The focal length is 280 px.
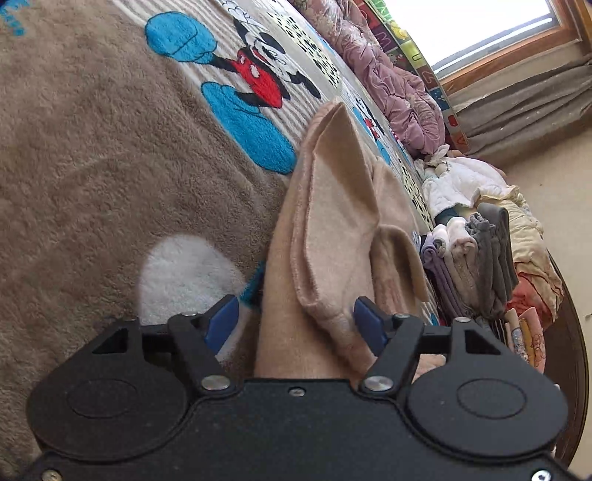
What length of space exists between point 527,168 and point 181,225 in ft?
7.509

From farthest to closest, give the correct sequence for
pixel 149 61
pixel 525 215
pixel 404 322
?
pixel 525 215 → pixel 149 61 → pixel 404 322

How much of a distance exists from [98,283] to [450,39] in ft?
6.804

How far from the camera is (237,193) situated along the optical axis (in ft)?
0.592

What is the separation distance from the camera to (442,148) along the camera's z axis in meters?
1.377

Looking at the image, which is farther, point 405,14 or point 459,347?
point 405,14

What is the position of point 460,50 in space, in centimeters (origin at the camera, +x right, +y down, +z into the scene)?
(109.3, -125.9, 127.7)

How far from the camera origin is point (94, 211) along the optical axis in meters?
0.099

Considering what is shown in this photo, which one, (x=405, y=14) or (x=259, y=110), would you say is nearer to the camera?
(x=259, y=110)

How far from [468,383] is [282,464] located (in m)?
0.049

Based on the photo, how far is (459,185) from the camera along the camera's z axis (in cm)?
104.6

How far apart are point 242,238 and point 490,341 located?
0.143m

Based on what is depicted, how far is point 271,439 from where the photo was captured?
4.3cm

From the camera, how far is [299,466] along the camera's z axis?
1.45 inches

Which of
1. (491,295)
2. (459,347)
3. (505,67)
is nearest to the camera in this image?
(459,347)

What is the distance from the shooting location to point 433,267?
0.564 m

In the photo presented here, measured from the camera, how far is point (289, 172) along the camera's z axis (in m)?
0.244

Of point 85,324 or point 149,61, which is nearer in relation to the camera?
point 85,324

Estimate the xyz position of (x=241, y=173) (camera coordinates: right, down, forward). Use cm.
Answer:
(-4.0, -4.7, 19.2)

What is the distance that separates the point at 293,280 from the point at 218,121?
0.428 feet

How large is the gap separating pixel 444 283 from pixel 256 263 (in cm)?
54.2

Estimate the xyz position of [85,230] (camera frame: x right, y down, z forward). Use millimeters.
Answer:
(-91, -3, 93)

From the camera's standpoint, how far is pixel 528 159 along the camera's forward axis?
1.504 m
